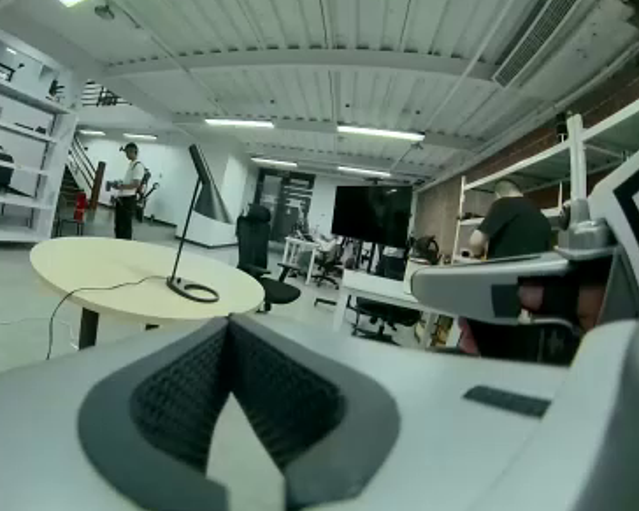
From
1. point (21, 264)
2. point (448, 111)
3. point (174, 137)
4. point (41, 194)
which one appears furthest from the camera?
point (174, 137)

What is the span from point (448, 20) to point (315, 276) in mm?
4505

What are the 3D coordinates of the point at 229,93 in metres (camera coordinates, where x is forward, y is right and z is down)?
(3.550, -1.335, -2.572)

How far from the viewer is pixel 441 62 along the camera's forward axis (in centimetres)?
225.4

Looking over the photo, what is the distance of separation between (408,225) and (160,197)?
4.70m

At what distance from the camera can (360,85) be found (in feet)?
10.01

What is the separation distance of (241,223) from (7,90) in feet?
10.11

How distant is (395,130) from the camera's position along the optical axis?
11.604 ft

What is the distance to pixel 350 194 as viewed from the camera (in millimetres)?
3849

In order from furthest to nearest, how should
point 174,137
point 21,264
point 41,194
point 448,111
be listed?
point 174,137 > point 448,111 > point 41,194 > point 21,264

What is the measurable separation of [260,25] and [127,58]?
2211mm

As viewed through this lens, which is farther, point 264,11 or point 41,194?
point 41,194

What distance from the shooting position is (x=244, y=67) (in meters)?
2.41

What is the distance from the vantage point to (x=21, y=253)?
1.86 metres

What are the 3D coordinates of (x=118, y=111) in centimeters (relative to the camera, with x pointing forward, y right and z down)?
(397.9, -418.6, -297.7)

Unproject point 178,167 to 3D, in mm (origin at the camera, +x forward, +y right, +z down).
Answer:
(4781, -2899, -1774)

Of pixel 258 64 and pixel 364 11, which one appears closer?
pixel 364 11

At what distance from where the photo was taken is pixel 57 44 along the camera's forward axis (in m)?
1.59

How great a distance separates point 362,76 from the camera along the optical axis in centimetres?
283.6

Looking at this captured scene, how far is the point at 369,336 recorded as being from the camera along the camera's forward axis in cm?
303.4

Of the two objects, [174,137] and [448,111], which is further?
[174,137]

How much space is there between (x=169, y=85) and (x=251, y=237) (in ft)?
10.44

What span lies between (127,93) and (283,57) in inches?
119.38
